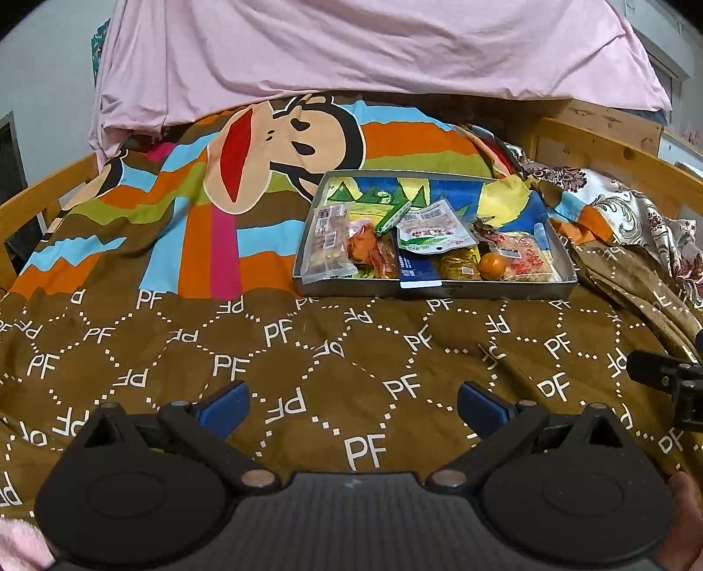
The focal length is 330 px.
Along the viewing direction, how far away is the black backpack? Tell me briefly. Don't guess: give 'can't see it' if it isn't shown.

can't see it

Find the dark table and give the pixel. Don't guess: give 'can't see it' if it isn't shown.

can't see it

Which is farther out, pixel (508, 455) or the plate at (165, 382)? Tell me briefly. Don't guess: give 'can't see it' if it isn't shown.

can't see it

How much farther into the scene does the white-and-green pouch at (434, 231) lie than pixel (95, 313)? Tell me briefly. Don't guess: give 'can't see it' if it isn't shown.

It's 0.140 m farther away.

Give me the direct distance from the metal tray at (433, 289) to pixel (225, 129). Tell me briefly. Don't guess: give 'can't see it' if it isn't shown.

About 0.479 m, straight-line.

